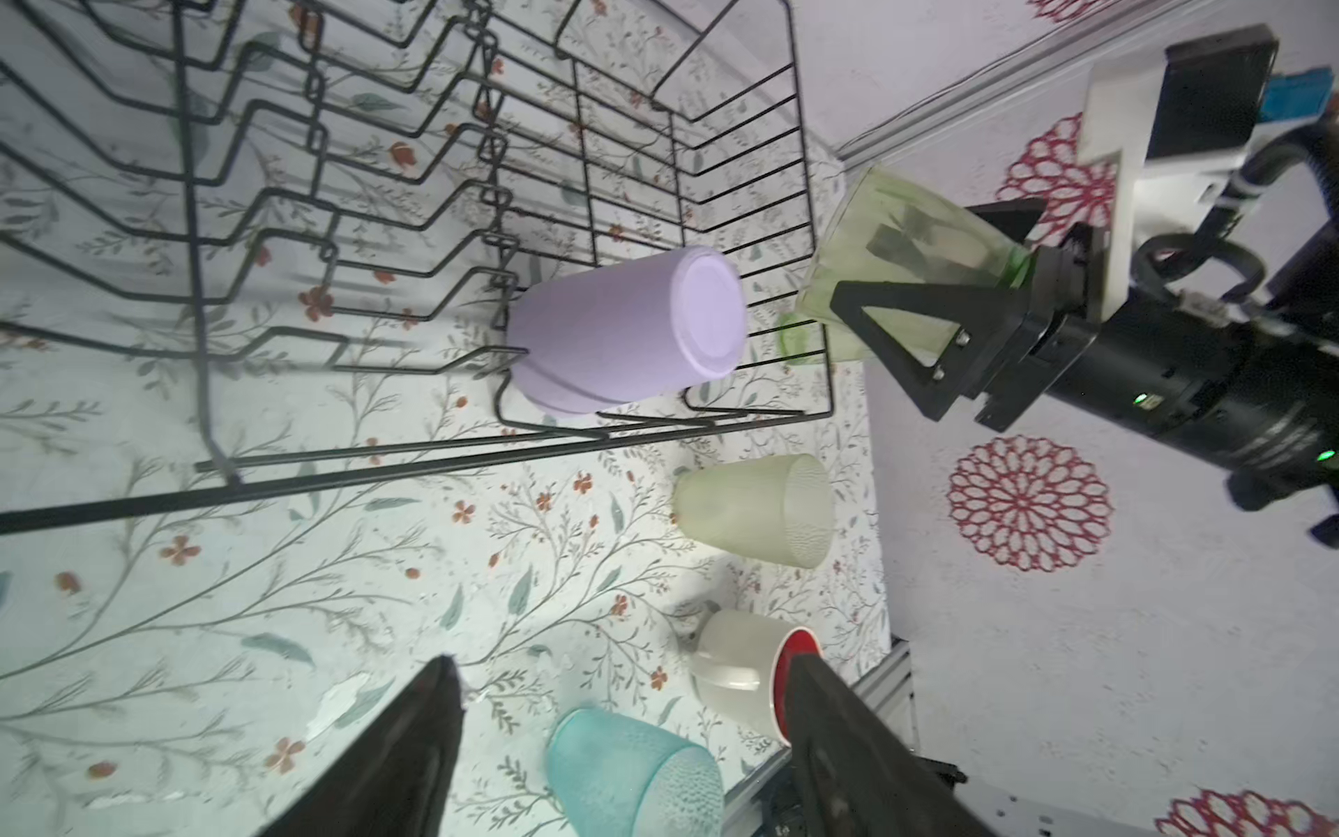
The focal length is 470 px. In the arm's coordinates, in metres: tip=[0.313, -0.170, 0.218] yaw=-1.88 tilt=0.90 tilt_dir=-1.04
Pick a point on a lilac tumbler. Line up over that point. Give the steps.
Lilac tumbler: at (634, 329)
Spot straight below the gripper: (369, 565)
Error right in the picture ≈ 0.079 m
Error up in the picture ≈ 0.109 m
Picture right, in the arm's axes = (cos(yaw), sin(yaw)) = (cos(-1.88), sin(-1.88)) = (-0.304, -0.953)
Picture up, in the arm's axes = (-sin(yaw), cos(yaw)) = (0.953, -0.304)
Move = error right × picture right + error up × picture up = 0.079 × (-0.304, -0.953) + 0.109 × (0.953, -0.304) = (0.080, -0.108) m
New position = tip + move = (0.313, -0.170) + (0.080, -0.108) = (0.393, -0.278) m
Length of the move = √(0.080² + (-0.108)²) = 0.134 m
Already lined up (within 0.02 m)? 0.134 ≥ 0.02, so no
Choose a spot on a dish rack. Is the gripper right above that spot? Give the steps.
Dish rack: at (597, 164)
Spot straight below the gripper: (369, 565)
Error right in the picture ≈ 0.148 m
Error up in the picture ≈ 0.290 m
Picture right, in the arm's axes = (cos(yaw), sin(yaw)) = (cos(-1.88), sin(-1.88)) = (-0.304, -0.953)
Picture up, in the arm's axes = (-sin(yaw), cos(yaw)) = (0.953, -0.304)
Move = error right × picture right + error up × picture up = 0.148 × (-0.304, -0.953) + 0.290 × (0.953, -0.304) = (0.231, -0.229) m
New position = tip + move = (0.313, -0.170) + (0.231, -0.229) = (0.544, -0.399) m
Length of the move = √(0.231² + (-0.229)²) = 0.325 m
Lined up (within 0.02 m)? 0.325 ≥ 0.02, so no
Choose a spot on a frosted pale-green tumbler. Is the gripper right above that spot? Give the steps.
Frosted pale-green tumbler: at (755, 507)
Spot straight below the gripper: (369, 565)
Error right in the picture ≈ 0.230 m
Error up in the picture ≈ 0.025 m
Picture right, in the arm's axes = (cos(yaw), sin(yaw)) = (cos(-1.88), sin(-1.88)) = (-0.304, -0.953)
Picture up, in the arm's axes = (-sin(yaw), cos(yaw)) = (0.953, -0.304)
Move = error right × picture right + error up × picture up = 0.230 × (-0.304, -0.953) + 0.025 × (0.953, -0.304) = (-0.046, -0.227) m
New position = tip + move = (0.313, -0.170) + (-0.046, -0.227) = (0.267, -0.397) m
Length of the move = √((-0.046)² + (-0.227)²) = 0.232 m
Lined up (within 0.02 m)? 0.232 ≥ 0.02, so no
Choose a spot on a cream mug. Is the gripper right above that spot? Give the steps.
Cream mug: at (746, 652)
Spot straight below the gripper: (369, 565)
Error right in the picture ≈ 0.263 m
Error up in the picture ≈ -0.083 m
Picture right, in the arm's axes = (cos(yaw), sin(yaw)) = (cos(-1.88), sin(-1.88)) = (-0.304, -0.953)
Picture up, in the arm's axes = (-sin(yaw), cos(yaw)) = (0.953, -0.304)
Move = error right × picture right + error up × picture up = 0.263 × (-0.304, -0.953) + (-0.083) × (0.953, -0.304) = (-0.159, -0.225) m
New position = tip + move = (0.313, -0.170) + (-0.159, -0.225) = (0.154, -0.395) m
Length of the move = √((-0.159)² + (-0.225)²) = 0.276 m
Lined up (within 0.02 m)? 0.276 ≥ 0.02, so no
